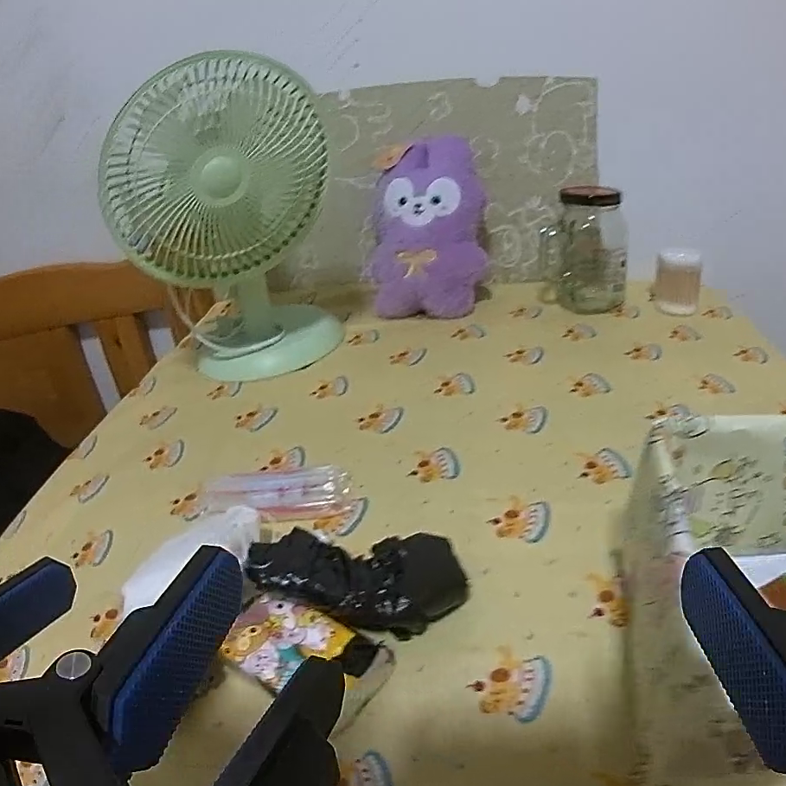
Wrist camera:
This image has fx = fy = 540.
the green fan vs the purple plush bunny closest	the green fan
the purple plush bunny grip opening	11.9 centimetres
